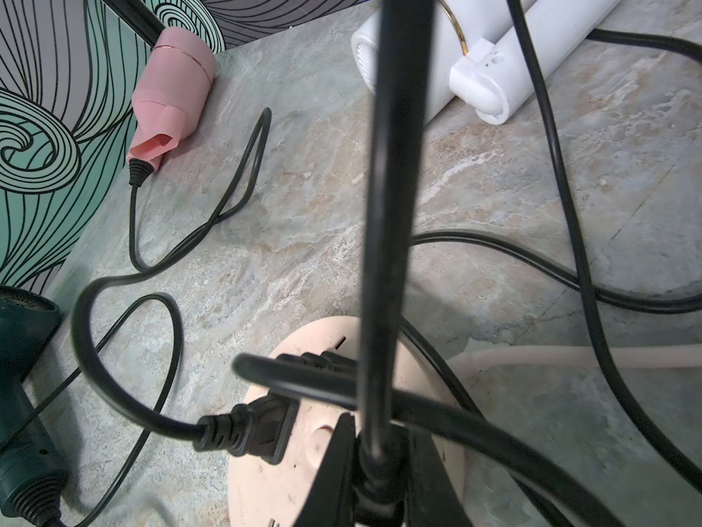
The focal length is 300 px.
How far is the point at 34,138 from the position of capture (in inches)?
18.16

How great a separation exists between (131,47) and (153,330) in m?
0.507

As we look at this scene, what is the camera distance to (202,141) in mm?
378

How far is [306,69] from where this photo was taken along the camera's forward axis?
12.68 inches

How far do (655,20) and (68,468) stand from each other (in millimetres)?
501

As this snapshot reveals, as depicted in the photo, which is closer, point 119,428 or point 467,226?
point 467,226

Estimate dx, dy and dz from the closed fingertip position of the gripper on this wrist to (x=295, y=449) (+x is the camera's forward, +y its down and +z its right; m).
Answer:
(0.041, 0.028, -0.033)

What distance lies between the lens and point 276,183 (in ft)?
0.884

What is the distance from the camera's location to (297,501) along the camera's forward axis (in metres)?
0.127

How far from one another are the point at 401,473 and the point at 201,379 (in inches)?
7.82

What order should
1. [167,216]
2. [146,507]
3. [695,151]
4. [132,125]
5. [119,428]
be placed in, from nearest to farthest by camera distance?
[695,151]
[146,507]
[119,428]
[167,216]
[132,125]

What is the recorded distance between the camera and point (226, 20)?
18.23 inches

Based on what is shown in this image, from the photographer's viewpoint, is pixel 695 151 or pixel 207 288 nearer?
pixel 695 151

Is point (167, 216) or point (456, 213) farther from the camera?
point (167, 216)

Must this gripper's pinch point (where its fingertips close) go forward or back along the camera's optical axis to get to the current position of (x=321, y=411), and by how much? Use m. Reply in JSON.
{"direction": "forward", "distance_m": 0.041}

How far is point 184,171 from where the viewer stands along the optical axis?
0.370m

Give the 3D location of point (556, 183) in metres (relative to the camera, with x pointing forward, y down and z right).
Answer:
(0.147, -0.040, 0.109)

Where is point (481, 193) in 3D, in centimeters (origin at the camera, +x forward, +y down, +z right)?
(16.7, -3.8, 7.7)

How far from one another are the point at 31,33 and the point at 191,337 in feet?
1.672

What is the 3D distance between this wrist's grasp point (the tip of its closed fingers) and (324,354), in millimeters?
50

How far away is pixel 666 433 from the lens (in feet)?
0.319

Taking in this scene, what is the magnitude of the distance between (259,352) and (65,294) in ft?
1.146

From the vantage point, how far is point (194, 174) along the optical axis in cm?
35.5

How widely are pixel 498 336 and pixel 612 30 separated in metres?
0.185

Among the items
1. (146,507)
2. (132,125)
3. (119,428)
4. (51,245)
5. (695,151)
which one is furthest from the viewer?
(132,125)

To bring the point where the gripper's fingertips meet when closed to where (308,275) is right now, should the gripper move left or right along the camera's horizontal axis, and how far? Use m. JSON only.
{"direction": "left", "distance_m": 0.038}

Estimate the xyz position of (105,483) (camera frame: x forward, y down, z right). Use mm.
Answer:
(232, 148, -177)
